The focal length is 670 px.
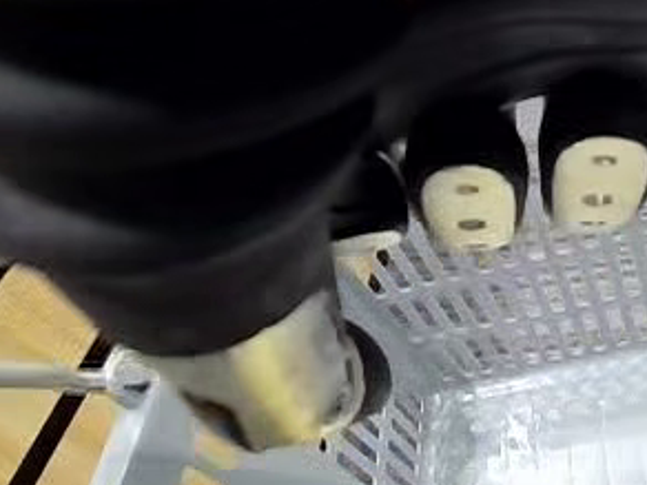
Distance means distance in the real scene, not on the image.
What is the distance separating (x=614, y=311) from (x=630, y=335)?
22 mm

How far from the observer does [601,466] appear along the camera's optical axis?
331 mm

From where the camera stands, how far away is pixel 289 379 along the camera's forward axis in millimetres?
87

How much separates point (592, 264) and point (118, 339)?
0.978 feet

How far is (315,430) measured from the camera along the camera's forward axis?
0.10 metres

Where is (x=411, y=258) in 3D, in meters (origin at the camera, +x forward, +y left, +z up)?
(0.343, -0.045, -0.008)

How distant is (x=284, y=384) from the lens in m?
0.09

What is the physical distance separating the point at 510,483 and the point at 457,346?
81 millimetres

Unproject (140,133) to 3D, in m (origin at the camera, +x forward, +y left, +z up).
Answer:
(0.055, 0.013, 0.008)

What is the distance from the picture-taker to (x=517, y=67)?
0.08 metres

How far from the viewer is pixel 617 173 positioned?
0.259 ft

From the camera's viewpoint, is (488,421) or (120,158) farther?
(488,421)

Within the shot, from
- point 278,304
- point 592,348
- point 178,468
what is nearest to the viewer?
point 278,304

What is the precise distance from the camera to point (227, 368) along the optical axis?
0.08 meters

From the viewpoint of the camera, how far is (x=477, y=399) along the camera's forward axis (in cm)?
38.6

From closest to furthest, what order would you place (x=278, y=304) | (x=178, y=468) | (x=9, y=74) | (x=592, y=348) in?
(x=9, y=74) < (x=278, y=304) < (x=178, y=468) < (x=592, y=348)

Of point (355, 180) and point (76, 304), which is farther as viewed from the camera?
point (355, 180)

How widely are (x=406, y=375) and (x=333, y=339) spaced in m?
0.30

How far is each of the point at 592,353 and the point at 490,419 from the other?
71mm

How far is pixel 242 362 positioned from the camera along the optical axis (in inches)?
3.16

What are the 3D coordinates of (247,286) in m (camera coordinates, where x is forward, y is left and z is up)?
(0.069, 0.007, -0.004)

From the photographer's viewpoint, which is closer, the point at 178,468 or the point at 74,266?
the point at 74,266

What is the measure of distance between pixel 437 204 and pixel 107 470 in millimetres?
177
